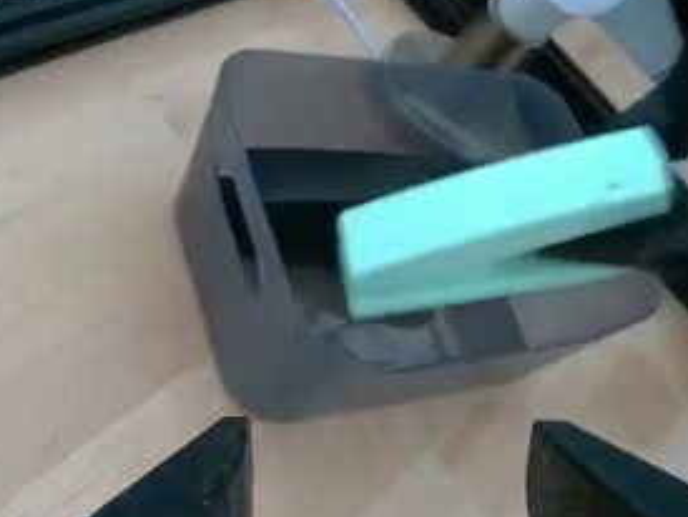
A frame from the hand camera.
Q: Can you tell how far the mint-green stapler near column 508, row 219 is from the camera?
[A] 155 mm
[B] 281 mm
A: B
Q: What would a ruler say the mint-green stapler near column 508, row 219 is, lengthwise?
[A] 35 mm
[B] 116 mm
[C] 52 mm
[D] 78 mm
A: B
